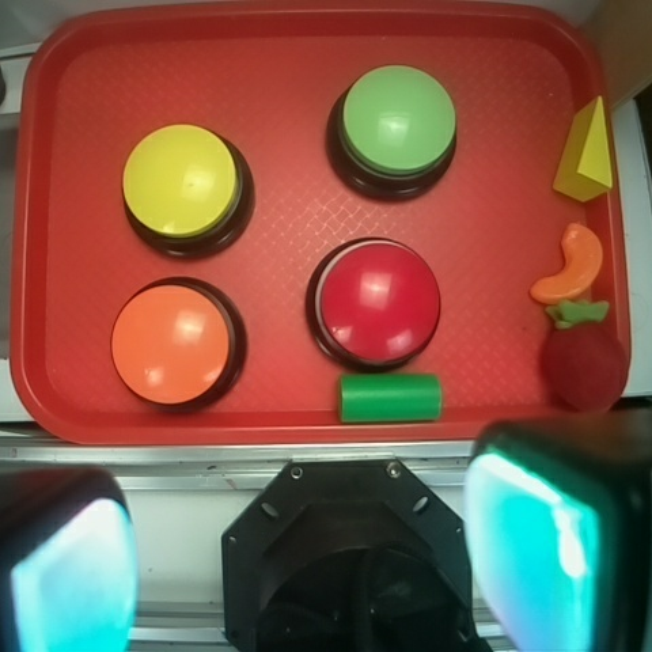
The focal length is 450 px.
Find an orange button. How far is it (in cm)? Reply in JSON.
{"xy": [171, 341], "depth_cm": 26.1}
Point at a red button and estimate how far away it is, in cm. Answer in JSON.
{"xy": [376, 298], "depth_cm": 26.1}
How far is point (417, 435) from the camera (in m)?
0.281
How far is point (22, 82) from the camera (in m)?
0.304
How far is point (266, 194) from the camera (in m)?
0.301
